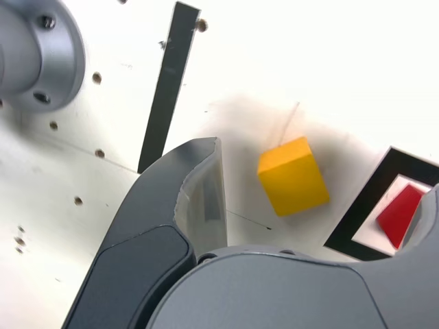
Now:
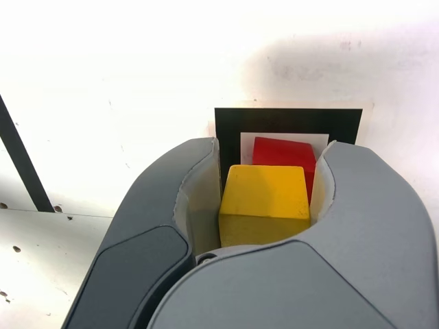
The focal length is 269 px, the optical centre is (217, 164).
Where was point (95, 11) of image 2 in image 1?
[343, 26]
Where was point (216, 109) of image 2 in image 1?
[391, 148]
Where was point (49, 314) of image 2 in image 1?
[58, 280]
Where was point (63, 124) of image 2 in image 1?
[235, 104]
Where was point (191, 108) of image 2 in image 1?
[370, 139]
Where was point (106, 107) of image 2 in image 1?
[292, 107]
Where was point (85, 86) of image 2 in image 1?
[285, 80]
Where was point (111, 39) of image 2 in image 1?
[341, 54]
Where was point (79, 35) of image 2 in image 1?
[314, 38]
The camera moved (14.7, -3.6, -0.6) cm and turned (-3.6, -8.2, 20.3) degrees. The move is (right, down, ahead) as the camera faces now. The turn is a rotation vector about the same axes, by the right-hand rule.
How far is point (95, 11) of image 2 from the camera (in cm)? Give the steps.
Same point in image 1: (343, 26)
Lens distortion: small
With the camera's turn undone = (343, 26) rotated by (3.6, 8.2, -20.3) degrees = (332, -53)
Shift in x = 332 - 95 = 237 px
Pixels from centre = 332 - 217 = 115 px
Depth = (focal length * move right - pixels from centre * move ahead) / shift = (269 * 14.7 - 115 * (-0.6)) / 237 = (3954.3 - (-69)) / 237 = 4023.3 / 237 = 17.0 cm
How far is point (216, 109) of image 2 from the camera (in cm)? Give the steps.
Same point in image 1: (391, 148)
Lens distortion: small
With the camera's turn undone = (391, 148) rotated by (3.6, 8.2, -20.3) degrees = (431, 54)
Shift in x = 431 - 216 = 215 px
Pixels from centre = 431 - 217 = 214 px
Depth = (focal length * move right - pixels from centre * move ahead) / shift = (269 * 14.7 - 214 * (-0.6)) / 215 = (3954.3 - (-128.4)) / 215 = 4082.7 / 215 = 19.0 cm
